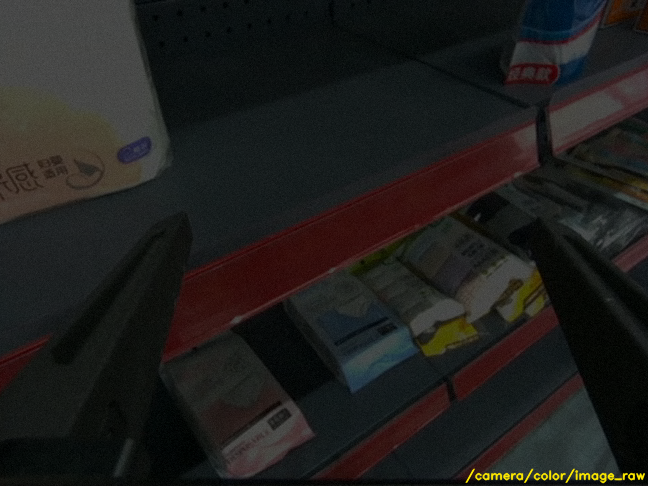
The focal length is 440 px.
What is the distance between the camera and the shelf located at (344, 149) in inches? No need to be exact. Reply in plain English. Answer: Around 13 inches.
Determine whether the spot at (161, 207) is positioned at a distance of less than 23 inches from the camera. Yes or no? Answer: yes
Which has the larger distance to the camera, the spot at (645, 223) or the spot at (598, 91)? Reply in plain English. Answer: My answer is the spot at (645, 223).
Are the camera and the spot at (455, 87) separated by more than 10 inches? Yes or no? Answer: yes
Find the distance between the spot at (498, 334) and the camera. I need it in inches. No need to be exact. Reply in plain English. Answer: Roughly 27 inches from the viewpoint.
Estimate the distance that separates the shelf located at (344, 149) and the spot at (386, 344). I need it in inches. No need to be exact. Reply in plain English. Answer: Best guess: 15 inches.
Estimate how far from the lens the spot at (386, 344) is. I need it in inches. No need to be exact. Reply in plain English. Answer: Roughly 25 inches.
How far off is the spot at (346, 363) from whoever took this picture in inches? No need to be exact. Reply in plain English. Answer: About 24 inches.
